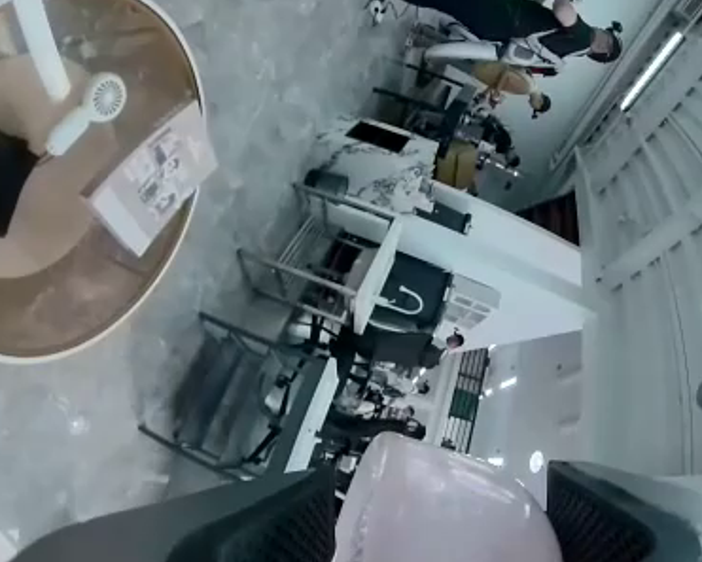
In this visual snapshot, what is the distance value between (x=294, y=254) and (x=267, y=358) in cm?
70.2

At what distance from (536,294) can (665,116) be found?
2.806m

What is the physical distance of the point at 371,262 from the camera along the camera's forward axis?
1820 millimetres

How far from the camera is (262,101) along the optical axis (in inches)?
55.30

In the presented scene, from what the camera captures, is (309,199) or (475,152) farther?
(475,152)

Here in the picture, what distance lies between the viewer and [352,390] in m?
2.306

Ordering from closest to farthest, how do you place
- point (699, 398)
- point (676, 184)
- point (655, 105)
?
point (699, 398)
point (676, 184)
point (655, 105)

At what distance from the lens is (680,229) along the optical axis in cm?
130.6

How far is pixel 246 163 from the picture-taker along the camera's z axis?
152.9cm

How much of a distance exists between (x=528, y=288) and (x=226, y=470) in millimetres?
2451

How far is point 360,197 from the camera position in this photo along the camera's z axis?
236.9 centimetres

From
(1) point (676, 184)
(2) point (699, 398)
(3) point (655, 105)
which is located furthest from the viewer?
(3) point (655, 105)

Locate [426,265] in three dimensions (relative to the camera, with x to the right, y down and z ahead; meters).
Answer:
(0.629, -0.139, 2.378)

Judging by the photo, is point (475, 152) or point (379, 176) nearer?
point (379, 176)

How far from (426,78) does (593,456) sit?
15.949 feet

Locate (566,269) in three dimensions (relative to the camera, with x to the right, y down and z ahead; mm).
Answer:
(2463, -218, 2709)

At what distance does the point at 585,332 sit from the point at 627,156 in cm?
248.7

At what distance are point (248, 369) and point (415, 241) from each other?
154.5cm

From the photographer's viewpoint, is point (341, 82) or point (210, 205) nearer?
point (210, 205)

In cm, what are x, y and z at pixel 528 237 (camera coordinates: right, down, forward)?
(190.1, -54.6, 273.5)

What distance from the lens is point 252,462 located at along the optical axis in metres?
1.721

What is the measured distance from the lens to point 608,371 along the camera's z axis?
1603 millimetres

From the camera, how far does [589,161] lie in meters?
3.164
